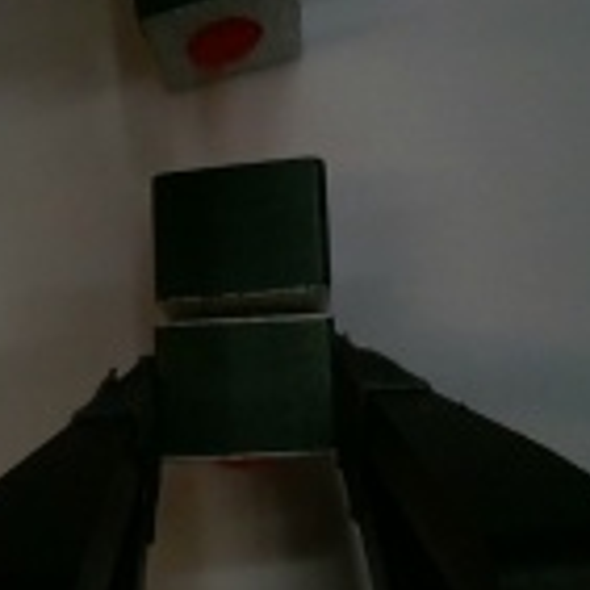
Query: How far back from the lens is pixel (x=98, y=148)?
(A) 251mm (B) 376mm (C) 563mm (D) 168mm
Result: D
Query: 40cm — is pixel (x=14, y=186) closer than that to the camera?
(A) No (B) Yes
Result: B
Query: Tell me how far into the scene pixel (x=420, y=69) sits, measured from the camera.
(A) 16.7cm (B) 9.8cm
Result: A
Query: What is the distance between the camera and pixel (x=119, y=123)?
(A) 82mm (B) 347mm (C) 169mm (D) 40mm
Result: C
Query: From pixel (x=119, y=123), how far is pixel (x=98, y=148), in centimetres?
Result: 0.7cm.
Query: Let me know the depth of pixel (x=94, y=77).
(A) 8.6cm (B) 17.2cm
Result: B
